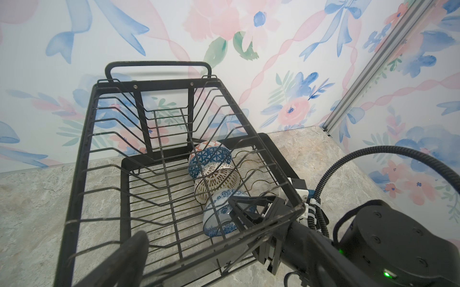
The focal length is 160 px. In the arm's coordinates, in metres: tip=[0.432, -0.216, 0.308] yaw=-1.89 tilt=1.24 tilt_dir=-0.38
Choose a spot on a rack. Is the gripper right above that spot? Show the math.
Rack: at (133, 205)
Going straight down, the gripper lands at: (214, 261)
Error right in the image ≈ -0.169 m
Error up in the image ≈ 0.146 m
Image right, in the arm's axes = (cos(yaw), sin(yaw)) = (cos(-1.89), sin(-1.89)) = (-0.314, -0.949)
Image up, in the arm's axes = (-sin(yaw), cos(yaw)) = (0.949, -0.314)
Move = error right * image right + error up * image up = -0.169 * (-0.314, -0.949) + 0.146 * (0.949, -0.314) = (0.192, 0.115) m
Goal = tip + move = (0.432, -0.216) + (0.192, 0.115) = (0.624, -0.101) m
Length of the move = sqrt(0.192^2 + 0.115^2) = 0.224 m
Lined up (within 0.02 m)? 0.224 >= 0.02, so no
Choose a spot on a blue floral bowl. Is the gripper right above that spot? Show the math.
Blue floral bowl: at (214, 153)
Going straight down, the gripper lands at: (214, 261)
Error right in the image ≈ 0.007 m
Error up in the image ≈ 0.221 m
Image right, in the arm's axes = (cos(yaw), sin(yaw)) = (cos(-1.89), sin(-1.89)) = (-0.314, -0.949)
Image up, in the arm's axes = (-sin(yaw), cos(yaw)) = (0.949, -0.314)
Move = error right * image right + error up * image up = 0.007 * (-0.314, -0.949) + 0.221 * (0.949, -0.314) = (0.208, -0.076) m
Goal = tip + move = (0.432, -0.216) + (0.208, -0.076) = (0.640, -0.292) m
Length of the move = sqrt(0.208^2 + (-0.076)^2) = 0.221 m
Lined up (within 0.02 m)? 0.221 >= 0.02, so no
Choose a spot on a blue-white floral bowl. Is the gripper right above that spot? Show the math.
Blue-white floral bowl: at (221, 197)
Going straight down, the gripper lands at: (214, 261)
Error right in the image ≈ 0.025 m
Error up in the image ≈ 0.131 m
Image right, in the arm's axes = (cos(yaw), sin(yaw)) = (cos(-1.89), sin(-1.89)) = (-0.314, -0.949)
Image up, in the arm's axes = (-sin(yaw), cos(yaw)) = (0.949, -0.314)
Move = error right * image right + error up * image up = 0.025 * (-0.314, -0.949) + 0.131 * (0.949, -0.314) = (0.116, -0.065) m
Goal = tip + move = (0.432, -0.216) + (0.116, -0.065) = (0.548, -0.281) m
Length of the move = sqrt(0.116^2 + (-0.065)^2) = 0.133 m
Lined up (within 0.02 m)? 0.133 >= 0.02, so no
